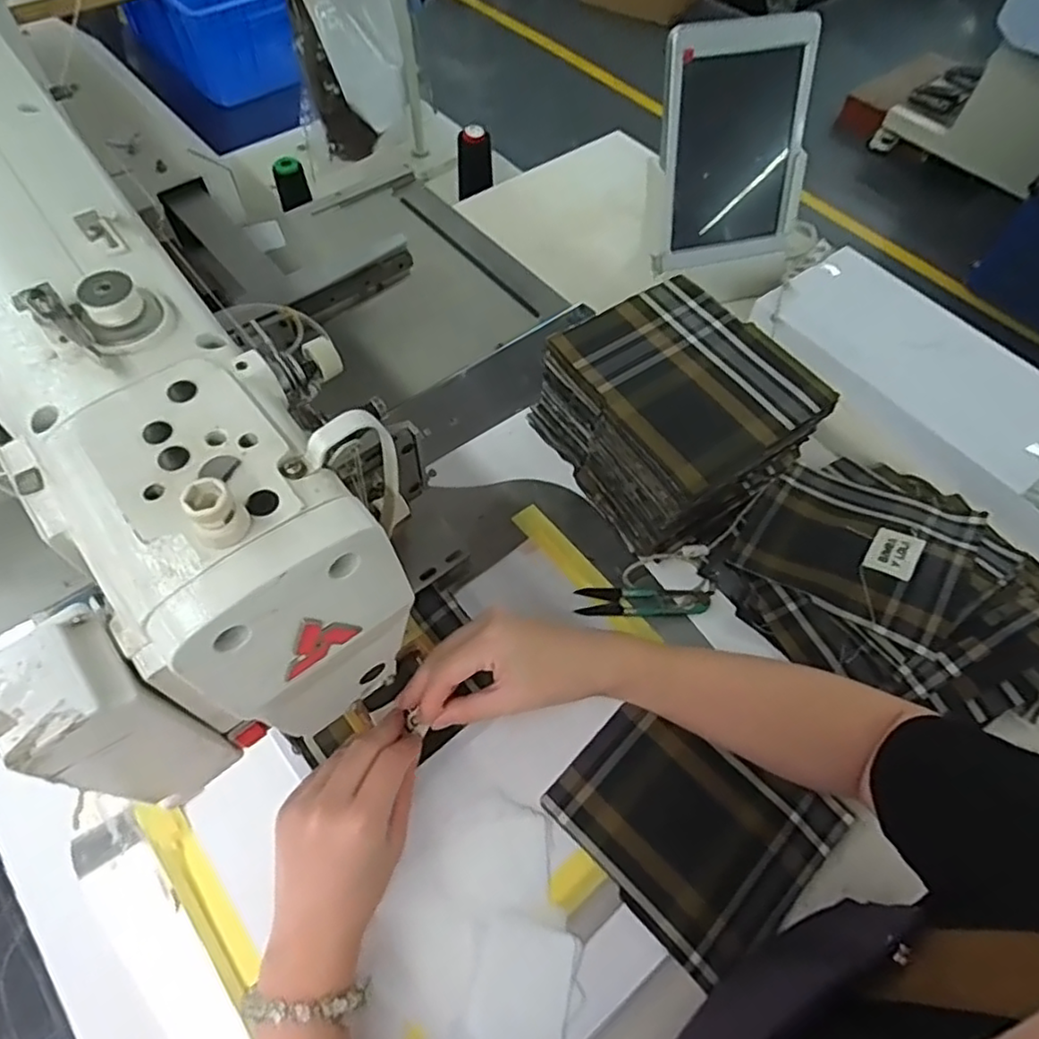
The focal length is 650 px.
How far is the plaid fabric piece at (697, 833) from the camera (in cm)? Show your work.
Edges: (592, 738), (790, 910)
True span ≈ 17.8 cm
Span in the image = √((790 − 592)² + (910 − 738)²) = 262 px
Distance = focal length × true span / span in the image = 650 × 17.8 / 262 = 44.2 cm
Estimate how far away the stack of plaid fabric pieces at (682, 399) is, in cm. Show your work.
Edges: (555, 334), (731, 516)
True span ≈ 20.8 cm
Span in the image = √((731 − 555)² + (516 − 334)²) = 253 px
Distance = focal length × true span / span in the image = 650 × 20.8 / 253 = 53.4 cm
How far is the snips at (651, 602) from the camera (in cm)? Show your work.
Edges: (574, 594), (711, 598)
True span ≈ 11.0 cm
Span in the image = √((711 − 574)² + (598 − 594)²) = 137 px
Distance = focal length × true span / span in the image = 650 × 11.0 / 137 = 52.2 cm
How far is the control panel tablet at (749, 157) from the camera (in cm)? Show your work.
Edges: (745, 17), (733, 261)
True span ≈ 24.0 cm
Span in the image = √((745 − 733)² + (261 − 17)²) = 244 px
Distance = focal length × true span / span in the image = 650 × 24.0 / 244 = 63.9 cm
